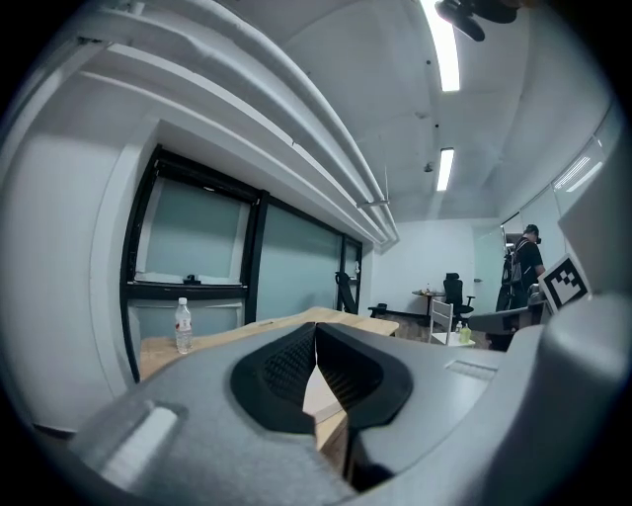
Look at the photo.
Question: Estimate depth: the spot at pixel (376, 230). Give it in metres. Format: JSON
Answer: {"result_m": 3.08}

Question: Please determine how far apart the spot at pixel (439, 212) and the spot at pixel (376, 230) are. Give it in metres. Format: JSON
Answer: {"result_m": 2.11}

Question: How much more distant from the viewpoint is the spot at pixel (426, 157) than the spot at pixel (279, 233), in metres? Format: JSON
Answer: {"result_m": 0.65}

